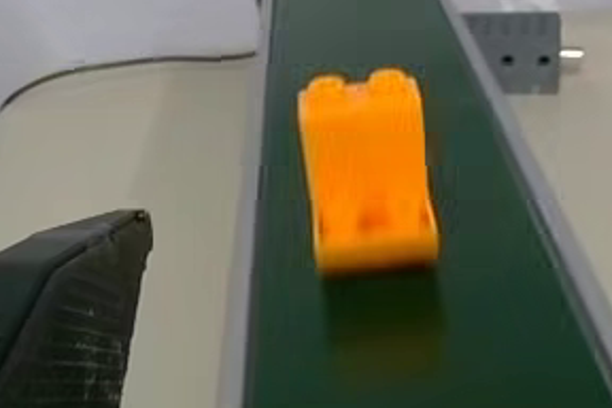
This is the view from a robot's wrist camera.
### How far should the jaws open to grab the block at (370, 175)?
approximately 3 cm

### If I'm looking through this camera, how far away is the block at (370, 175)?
approximately 21 cm

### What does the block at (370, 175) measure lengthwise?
approximately 5 cm

